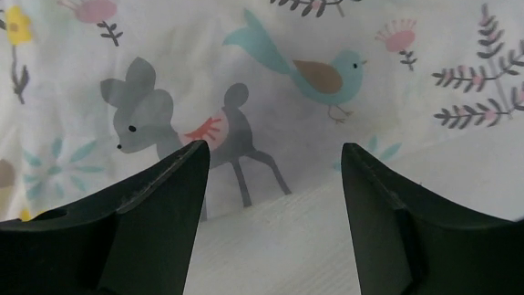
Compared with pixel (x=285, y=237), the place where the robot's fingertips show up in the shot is higher.
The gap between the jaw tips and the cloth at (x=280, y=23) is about 7.4 centimeters.
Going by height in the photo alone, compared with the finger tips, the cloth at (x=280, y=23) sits higher.
